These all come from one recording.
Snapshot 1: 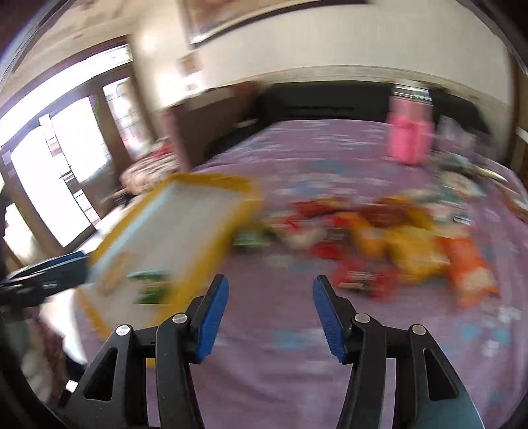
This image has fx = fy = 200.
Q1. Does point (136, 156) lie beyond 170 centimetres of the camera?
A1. yes

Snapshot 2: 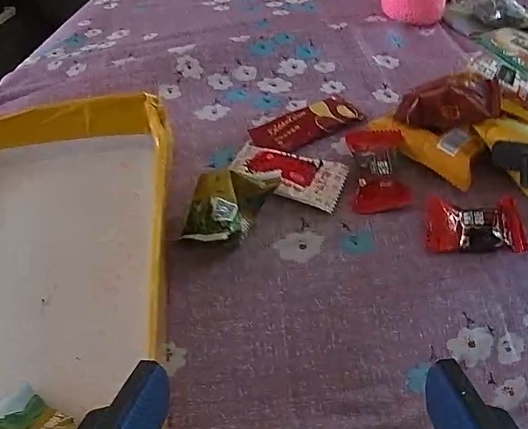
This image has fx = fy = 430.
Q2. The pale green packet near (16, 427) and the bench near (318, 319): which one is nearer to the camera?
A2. the pale green packet

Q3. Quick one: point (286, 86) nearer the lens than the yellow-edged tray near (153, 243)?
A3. no

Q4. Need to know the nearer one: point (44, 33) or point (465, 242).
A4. point (465, 242)

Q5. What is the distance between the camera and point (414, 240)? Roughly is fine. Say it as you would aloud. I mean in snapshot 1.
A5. nineteen centimetres

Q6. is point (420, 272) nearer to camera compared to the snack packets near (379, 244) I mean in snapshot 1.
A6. yes

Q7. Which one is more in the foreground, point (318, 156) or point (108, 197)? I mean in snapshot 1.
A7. point (318, 156)

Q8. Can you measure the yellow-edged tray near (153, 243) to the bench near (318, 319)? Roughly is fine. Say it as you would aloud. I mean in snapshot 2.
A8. nine centimetres

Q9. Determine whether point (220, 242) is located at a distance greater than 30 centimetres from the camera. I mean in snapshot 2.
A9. no

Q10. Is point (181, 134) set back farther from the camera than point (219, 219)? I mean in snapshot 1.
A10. yes

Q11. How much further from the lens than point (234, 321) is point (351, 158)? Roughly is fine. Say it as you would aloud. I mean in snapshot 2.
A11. eight centimetres

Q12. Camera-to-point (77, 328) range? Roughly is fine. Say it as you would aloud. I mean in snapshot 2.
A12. twenty centimetres

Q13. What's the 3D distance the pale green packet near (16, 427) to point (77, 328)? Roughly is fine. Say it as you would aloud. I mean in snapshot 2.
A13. seven centimetres

